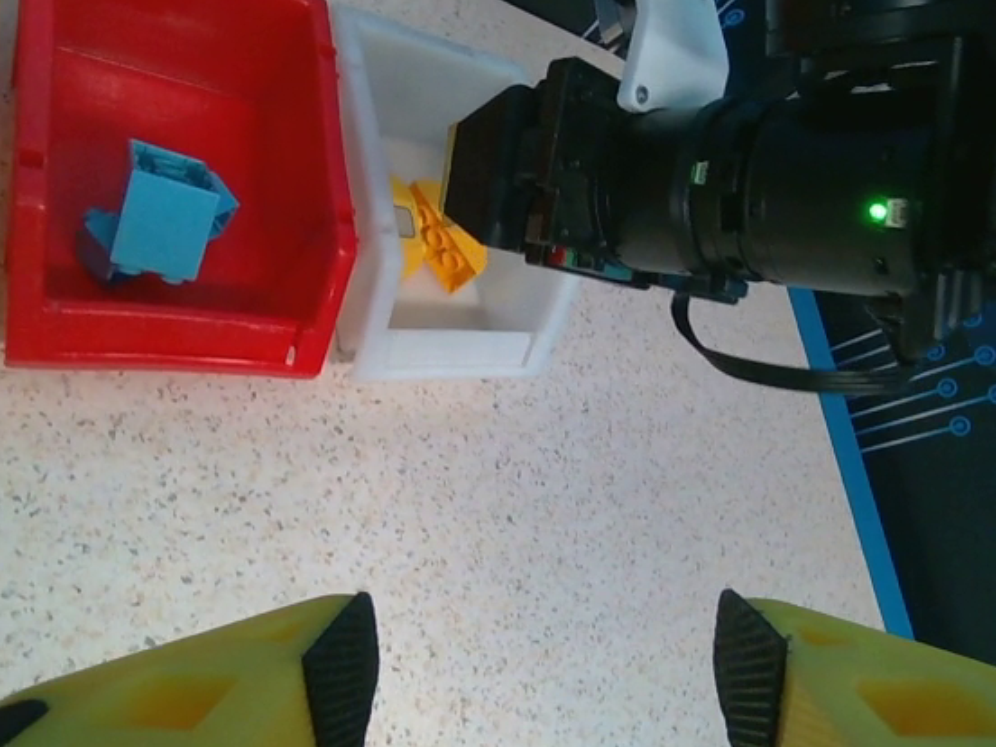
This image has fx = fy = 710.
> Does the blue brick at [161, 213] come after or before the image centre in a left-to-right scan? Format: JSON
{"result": "before"}
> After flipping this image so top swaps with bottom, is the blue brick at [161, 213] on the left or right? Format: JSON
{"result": "left"}
